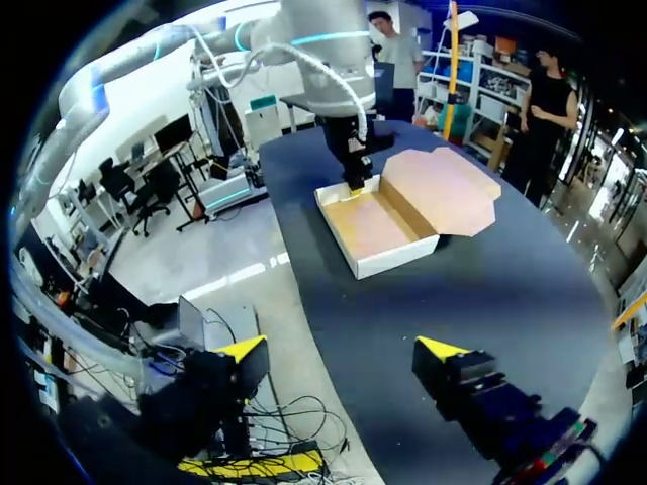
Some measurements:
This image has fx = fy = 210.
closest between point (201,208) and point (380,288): Point (380,288)
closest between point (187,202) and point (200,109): Point (200,109)
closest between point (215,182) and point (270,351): Point (270,351)
